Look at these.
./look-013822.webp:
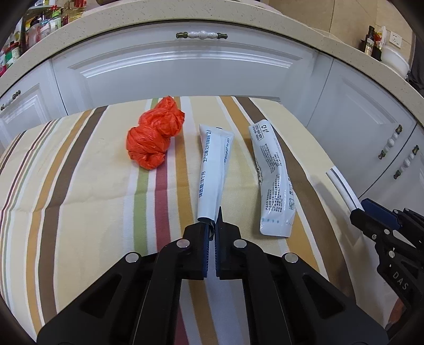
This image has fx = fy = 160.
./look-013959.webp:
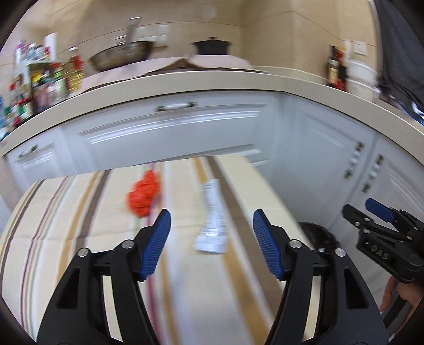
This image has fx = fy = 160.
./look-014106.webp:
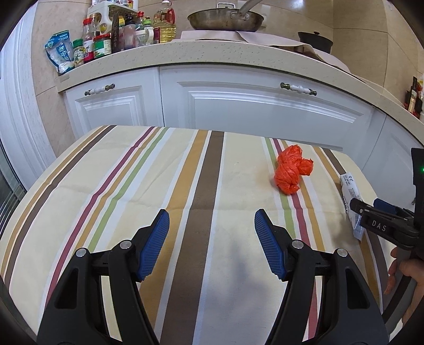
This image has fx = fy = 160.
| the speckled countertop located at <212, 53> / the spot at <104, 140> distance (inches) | 13.6 |
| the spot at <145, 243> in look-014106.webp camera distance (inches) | 3.0 |
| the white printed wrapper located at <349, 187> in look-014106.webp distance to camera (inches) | 8.2 |
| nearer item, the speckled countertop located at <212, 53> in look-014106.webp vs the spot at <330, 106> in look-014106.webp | speckled countertop located at <212, 53> in look-014106.webp |
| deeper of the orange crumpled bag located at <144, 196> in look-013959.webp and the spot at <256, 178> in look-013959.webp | spot at <256, 178> in look-013959.webp |
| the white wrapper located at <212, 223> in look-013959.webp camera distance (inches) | 8.8 |
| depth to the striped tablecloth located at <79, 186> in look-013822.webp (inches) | 5.5 |
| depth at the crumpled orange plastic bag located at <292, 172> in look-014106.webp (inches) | 8.6 |
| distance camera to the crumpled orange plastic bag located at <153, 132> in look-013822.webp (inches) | 6.0 |
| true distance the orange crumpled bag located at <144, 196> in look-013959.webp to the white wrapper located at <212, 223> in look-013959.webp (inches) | 4.9 |
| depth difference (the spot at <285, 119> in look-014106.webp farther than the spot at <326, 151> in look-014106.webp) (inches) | 4.4 |
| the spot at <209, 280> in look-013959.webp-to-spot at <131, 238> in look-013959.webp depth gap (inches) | 1.8 |
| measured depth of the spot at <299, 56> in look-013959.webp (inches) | 21.3 |
